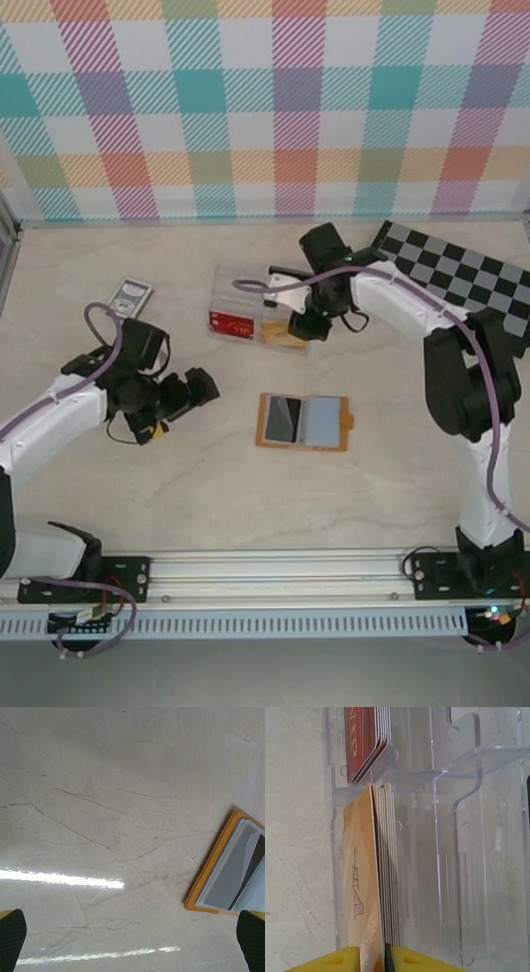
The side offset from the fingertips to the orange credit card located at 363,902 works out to 0.4 cm left.
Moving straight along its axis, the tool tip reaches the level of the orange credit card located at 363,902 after 1.9 cm.
